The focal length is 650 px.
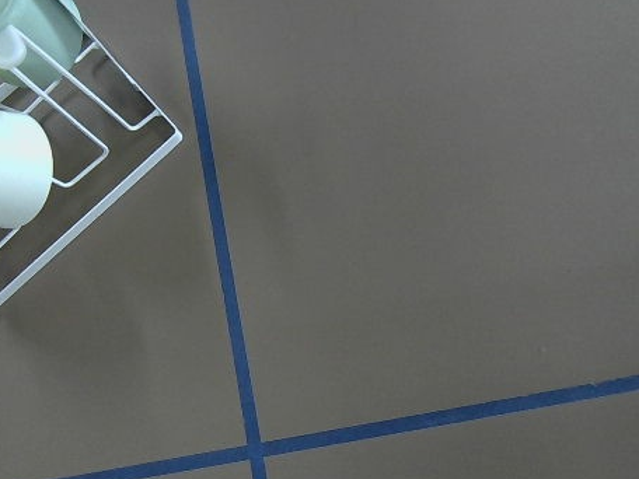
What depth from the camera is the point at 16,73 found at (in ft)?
1.238

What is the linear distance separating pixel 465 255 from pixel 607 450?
15.8cm

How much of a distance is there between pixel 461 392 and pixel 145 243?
253 mm

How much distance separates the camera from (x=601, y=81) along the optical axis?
1.577ft

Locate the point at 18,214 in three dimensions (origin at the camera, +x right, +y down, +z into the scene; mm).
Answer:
(-186, -15, 400)

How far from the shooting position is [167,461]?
1.491 feet

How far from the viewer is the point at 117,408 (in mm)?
465

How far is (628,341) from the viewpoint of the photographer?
44.4 cm

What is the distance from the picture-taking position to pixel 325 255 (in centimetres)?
47.3

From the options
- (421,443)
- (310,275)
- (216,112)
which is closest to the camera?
(421,443)

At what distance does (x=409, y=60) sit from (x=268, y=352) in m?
0.242

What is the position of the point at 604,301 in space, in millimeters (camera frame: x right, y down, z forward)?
(195, 43, 450)

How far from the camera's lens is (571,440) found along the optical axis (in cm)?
43.5

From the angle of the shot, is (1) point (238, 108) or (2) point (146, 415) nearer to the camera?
(2) point (146, 415)

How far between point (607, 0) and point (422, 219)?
21.5 cm

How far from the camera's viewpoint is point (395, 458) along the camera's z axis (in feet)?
1.449

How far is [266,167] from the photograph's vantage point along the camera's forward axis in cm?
49.0

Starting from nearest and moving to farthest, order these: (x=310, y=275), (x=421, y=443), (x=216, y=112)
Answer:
(x=421, y=443) < (x=310, y=275) < (x=216, y=112)

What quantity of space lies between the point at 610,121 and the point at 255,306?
0.287 metres

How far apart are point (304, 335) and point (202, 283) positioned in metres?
0.085

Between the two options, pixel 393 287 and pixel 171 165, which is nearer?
pixel 393 287

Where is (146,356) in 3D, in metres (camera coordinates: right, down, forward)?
(-0.126, 0.085, 0.470)
